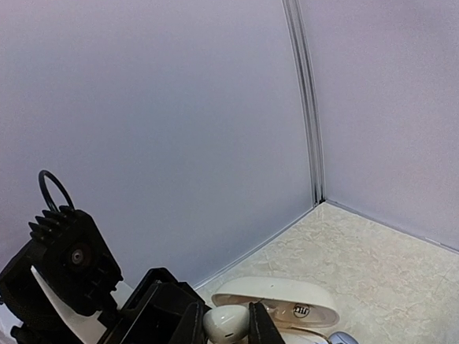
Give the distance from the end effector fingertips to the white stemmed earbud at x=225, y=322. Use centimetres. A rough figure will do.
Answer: 1
